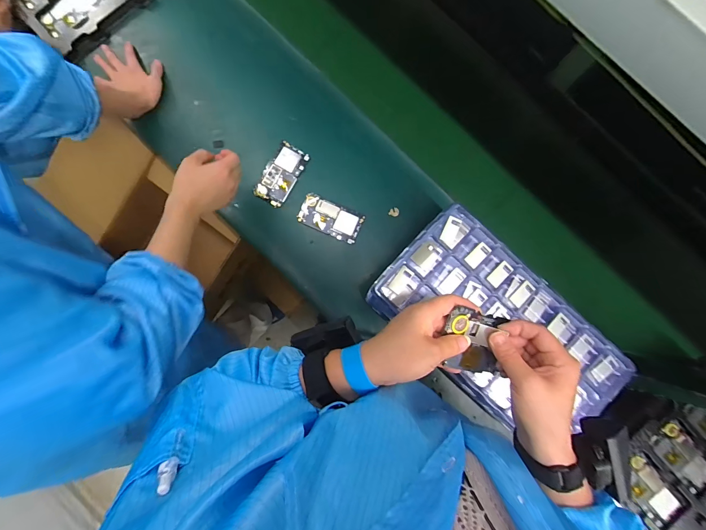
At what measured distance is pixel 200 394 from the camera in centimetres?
30.5

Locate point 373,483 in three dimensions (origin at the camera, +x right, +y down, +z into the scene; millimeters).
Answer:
(14, 150, 222)

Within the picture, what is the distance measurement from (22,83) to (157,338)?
0.394 m

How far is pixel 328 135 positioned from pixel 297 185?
0.390 feet

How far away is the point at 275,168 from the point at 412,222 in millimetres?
308

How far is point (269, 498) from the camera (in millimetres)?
177

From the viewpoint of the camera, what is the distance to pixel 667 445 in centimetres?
57.4

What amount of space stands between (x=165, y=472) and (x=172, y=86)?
0.742 m

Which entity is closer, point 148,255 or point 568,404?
point 568,404

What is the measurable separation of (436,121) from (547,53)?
0.770 ft

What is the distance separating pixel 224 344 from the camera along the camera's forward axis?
0.656m

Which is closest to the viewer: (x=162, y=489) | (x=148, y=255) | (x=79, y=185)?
(x=162, y=489)

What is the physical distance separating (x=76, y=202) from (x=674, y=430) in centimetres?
139.9

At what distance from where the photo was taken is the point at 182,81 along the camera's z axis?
688 mm

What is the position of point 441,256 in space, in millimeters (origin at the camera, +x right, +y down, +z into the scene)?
(147, -14, 536)

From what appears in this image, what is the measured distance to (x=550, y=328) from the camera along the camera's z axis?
1.730ft

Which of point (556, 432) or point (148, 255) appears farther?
point (148, 255)

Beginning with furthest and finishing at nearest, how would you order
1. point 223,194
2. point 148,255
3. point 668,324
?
point 668,324 > point 223,194 > point 148,255

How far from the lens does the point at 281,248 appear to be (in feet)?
2.205

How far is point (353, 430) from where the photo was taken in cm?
25.2

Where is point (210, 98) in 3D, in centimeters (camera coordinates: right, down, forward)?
(-30.5, -35.7, 69.2)

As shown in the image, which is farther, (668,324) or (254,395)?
(668,324)

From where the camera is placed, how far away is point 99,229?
0.882 m
